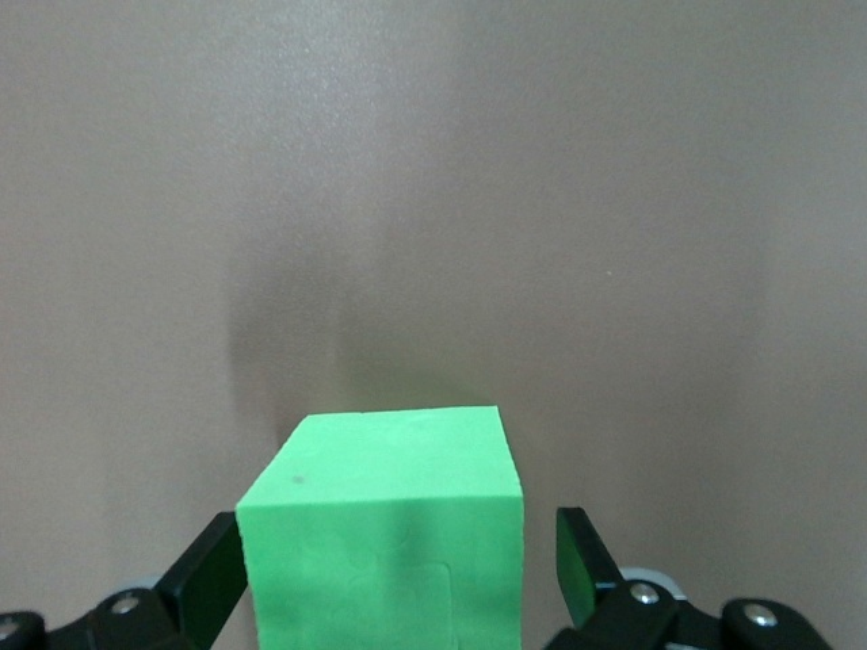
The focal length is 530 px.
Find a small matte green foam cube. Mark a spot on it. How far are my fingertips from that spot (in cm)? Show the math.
Where the fingertips would meet: pixel (402, 518), depth ≈ 16.4 cm
Small matte green foam cube: pixel (381, 524), depth ≈ 11.0 cm
Ahead = object depth - fingertip depth = 11.0 - 16.4 = -5.4 cm
Right of the fingertips ≈ -0.1 cm
Down from the fingertips ≈ -1.8 cm
Distance = √(ahead² + right² + down²) = √((-5.4)² + (-0.1)² + (-1.8)²) = 5.7 cm
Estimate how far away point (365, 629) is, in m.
0.12
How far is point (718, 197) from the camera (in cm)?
15.8
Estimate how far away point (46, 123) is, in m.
0.16
